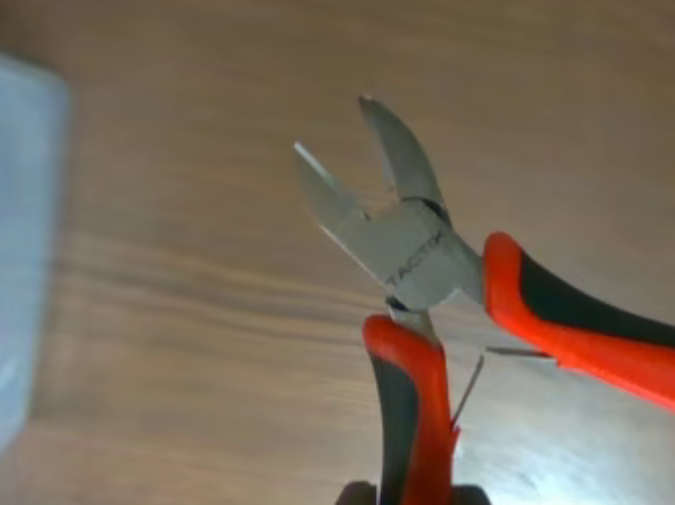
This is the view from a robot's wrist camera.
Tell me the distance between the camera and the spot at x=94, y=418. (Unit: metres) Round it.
0.31 m
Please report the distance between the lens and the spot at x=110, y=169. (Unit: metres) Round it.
0.29 m
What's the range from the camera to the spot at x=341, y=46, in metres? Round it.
0.28 m
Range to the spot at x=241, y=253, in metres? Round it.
0.30 m
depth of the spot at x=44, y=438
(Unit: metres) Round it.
0.32 m
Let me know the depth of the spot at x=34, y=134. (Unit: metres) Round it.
0.29 m
